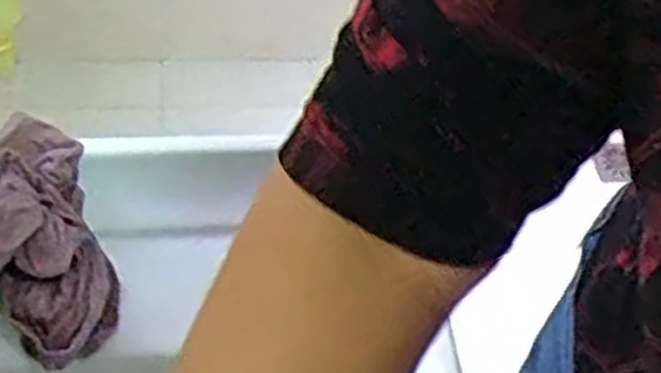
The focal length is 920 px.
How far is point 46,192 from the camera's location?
0.581m

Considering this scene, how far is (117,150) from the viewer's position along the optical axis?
1.986ft

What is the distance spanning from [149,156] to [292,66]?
1.349 metres

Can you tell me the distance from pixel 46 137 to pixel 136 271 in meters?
0.105

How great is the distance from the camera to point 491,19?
261 mm

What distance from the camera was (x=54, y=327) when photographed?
53.5cm

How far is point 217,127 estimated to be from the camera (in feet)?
6.057

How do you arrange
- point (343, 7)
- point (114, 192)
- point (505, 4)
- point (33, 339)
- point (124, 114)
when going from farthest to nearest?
point (343, 7), point (124, 114), point (114, 192), point (33, 339), point (505, 4)

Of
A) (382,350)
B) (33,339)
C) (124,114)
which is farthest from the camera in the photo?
(124,114)

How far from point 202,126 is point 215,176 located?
121.1 cm

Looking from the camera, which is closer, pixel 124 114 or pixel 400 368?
pixel 400 368

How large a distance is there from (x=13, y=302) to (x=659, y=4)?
0.420m

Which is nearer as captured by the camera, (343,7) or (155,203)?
(155,203)

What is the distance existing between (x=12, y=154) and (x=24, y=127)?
0.022 m

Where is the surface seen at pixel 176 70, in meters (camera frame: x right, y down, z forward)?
(-0.297, -0.222, 1.767)

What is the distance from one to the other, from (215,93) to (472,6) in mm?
1594

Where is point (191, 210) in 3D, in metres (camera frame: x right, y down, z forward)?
(-0.094, 0.016, 0.621)

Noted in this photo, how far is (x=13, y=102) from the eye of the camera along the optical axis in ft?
6.819

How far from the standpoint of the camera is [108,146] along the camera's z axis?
602mm

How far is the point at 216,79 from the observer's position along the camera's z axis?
1.811m

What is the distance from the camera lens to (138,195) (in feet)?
2.005

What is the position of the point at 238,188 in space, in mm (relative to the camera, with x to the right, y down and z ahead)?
(-63, 1, 627)

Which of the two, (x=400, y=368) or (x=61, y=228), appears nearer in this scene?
(x=400, y=368)
